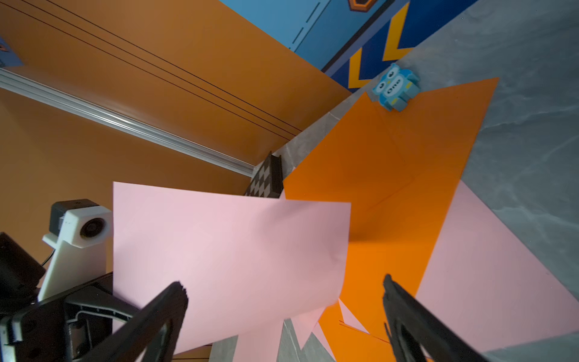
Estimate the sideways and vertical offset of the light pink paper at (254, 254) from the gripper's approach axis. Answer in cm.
2.9 centimetres left and 6.2 centimetres down
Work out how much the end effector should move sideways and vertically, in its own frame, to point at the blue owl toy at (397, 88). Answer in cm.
16.7 centimetres right and 6.3 centimetres up
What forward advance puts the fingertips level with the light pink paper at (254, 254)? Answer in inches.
approx. 3.2 inches
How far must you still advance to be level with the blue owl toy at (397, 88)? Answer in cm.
approx. 26.5 centimetres
